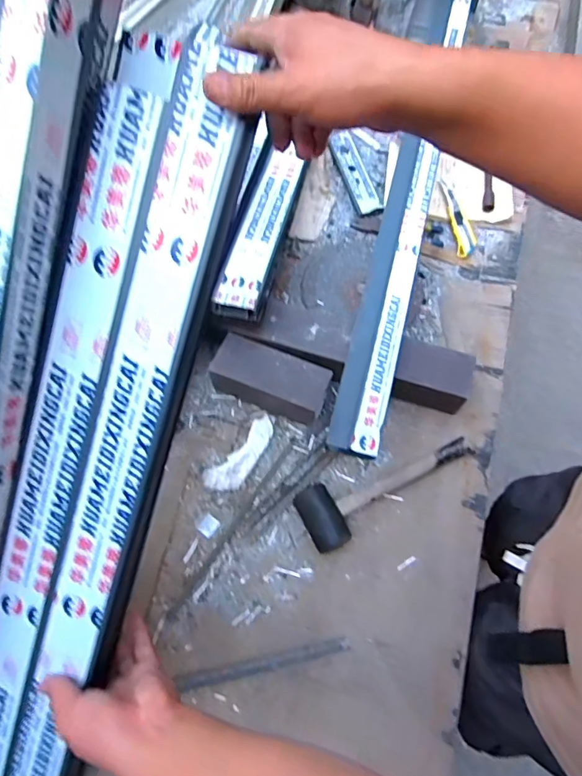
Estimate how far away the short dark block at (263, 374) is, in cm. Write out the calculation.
Opposite edges: (211, 359), (324, 402)
True span ≈ 21.1 cm
Span in pixels = √((324 − 211)² + (402 − 359)²) = 121 px
Focal length ≈ 460 px
Distance from the camera = focal length × true span ÷ span in pixels = 460 × 21.1 ÷ 121 = 80.2 cm
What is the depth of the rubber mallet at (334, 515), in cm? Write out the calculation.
Opposite edges: (312, 542), (463, 437)
True span ≈ 29.7 cm
Span in pixels = √((463 − 312)² + (542 − 437)²) = 184 px
Distance from the camera = focal length × true span ÷ span in pixels = 460 × 29.7 ÷ 184 = 74.2 cm
